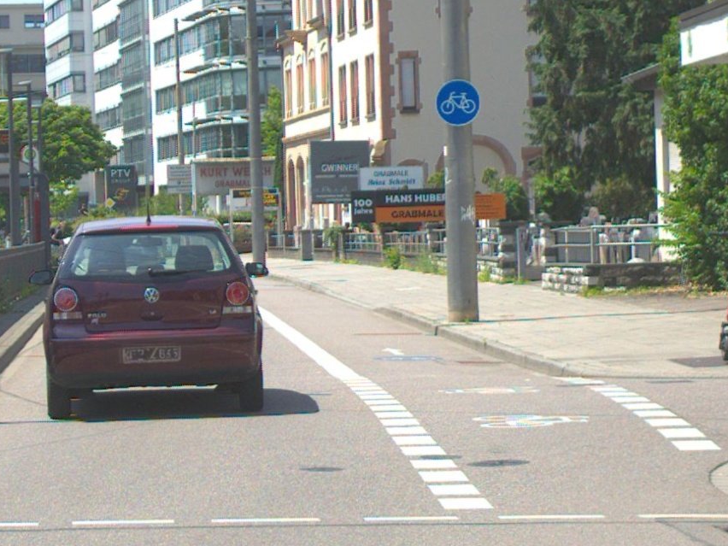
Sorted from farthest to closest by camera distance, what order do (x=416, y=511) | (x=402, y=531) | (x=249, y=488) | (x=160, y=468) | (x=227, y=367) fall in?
(x=227, y=367) > (x=160, y=468) > (x=249, y=488) > (x=416, y=511) > (x=402, y=531)

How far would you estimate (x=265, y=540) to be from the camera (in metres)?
13.9

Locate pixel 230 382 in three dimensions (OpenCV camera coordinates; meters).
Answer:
(-0.94, 0.76, 20.54)

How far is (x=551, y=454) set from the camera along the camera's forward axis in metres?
18.2

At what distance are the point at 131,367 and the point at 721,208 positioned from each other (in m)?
24.2

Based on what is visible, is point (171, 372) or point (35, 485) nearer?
point (35, 485)

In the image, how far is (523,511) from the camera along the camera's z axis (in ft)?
49.8

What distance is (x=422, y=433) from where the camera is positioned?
19848 millimetres

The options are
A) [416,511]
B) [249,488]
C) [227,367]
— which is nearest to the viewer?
[416,511]

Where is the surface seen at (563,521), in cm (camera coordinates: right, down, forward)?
(99, 123, 1471)

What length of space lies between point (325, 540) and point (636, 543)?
146cm

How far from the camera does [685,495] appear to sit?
52.3 feet

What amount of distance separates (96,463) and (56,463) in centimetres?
26

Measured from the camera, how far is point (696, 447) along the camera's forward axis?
18.6 metres

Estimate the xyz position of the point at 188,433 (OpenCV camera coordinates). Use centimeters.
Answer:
(-121, 110, 2019)

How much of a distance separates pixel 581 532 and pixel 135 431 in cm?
716

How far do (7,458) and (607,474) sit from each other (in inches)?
154

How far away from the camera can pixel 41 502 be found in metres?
15.7

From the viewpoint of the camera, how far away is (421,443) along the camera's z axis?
19.1m

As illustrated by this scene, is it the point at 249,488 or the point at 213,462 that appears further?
the point at 213,462

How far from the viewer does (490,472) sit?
17156 mm

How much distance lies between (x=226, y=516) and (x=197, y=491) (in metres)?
1.26
